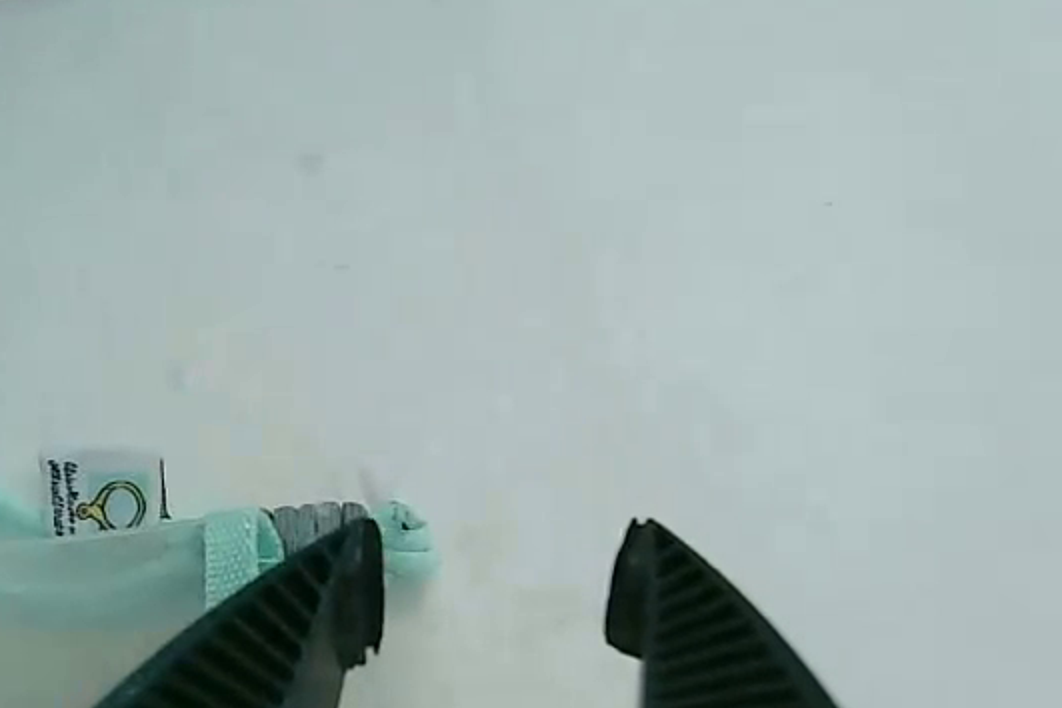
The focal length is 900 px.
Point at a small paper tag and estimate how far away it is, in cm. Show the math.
Position in the image: (99, 493)
Endpoints: (45, 495), (165, 487)
Apparent size = sqrt((165 - 45)^2 + (495 - 487)^2) = 120 px
Actual size ≈ 3.1 cm
Depth = focal length * actual size / apparent size = 900 * 3.1 / 120 = 23.2 cm
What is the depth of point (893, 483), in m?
0.216
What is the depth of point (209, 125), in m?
0.297
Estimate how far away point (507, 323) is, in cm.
24.8
